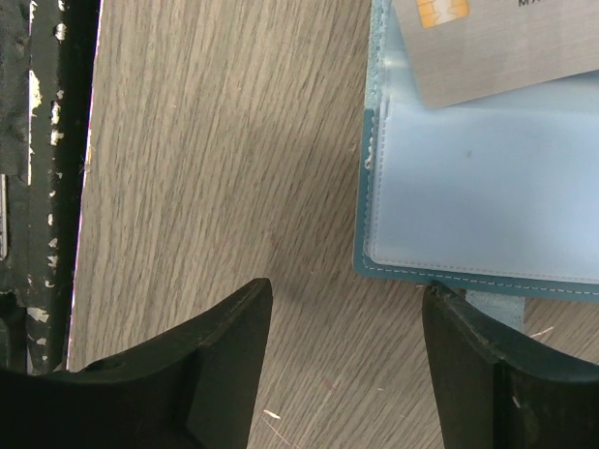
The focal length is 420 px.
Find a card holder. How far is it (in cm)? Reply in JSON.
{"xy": [535, 186], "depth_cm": 12.1}
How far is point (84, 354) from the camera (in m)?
0.186
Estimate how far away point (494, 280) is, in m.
0.138
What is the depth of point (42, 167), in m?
0.142
